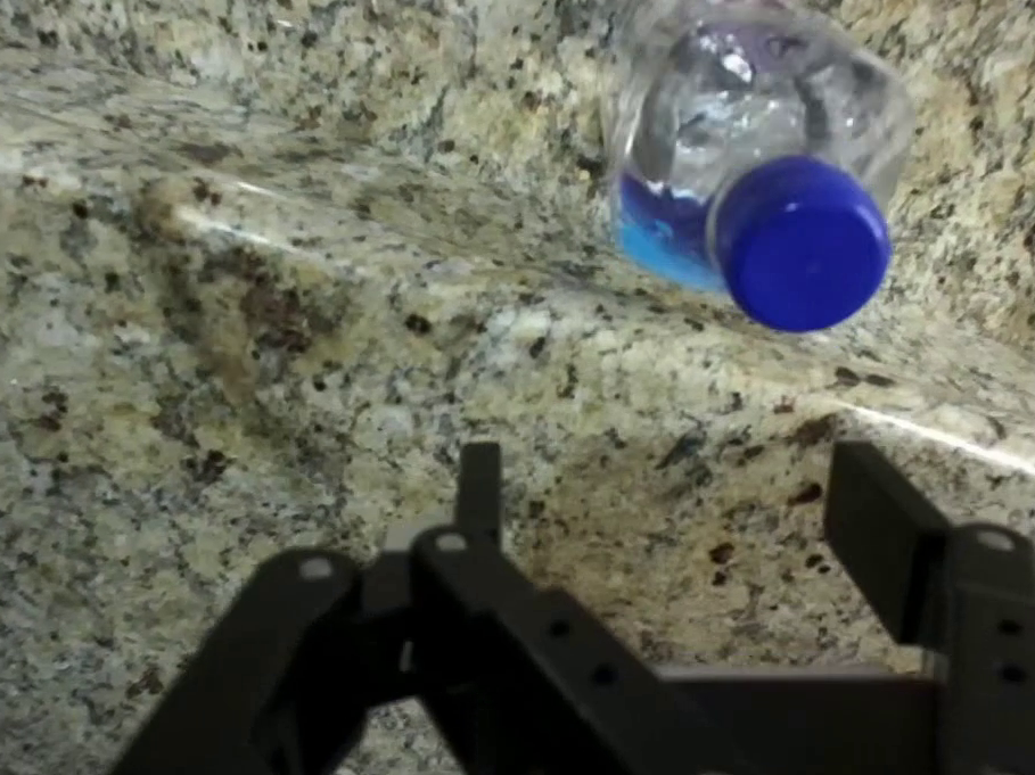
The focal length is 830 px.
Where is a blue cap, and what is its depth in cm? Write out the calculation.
Location: (801, 235)
Opposite edges: (762, 165), (840, 321)
Span in the image = sqrt((840 - 762)^2 + (321 - 165)^2) = 174 px
Physical span: about 3.5 cm
Distance from the camera = focal length * physical span / span in the image = 830 * 3.5 / 174 = 16.7 cm
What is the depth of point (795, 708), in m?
0.09
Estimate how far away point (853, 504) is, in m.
0.16
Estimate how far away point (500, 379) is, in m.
0.24
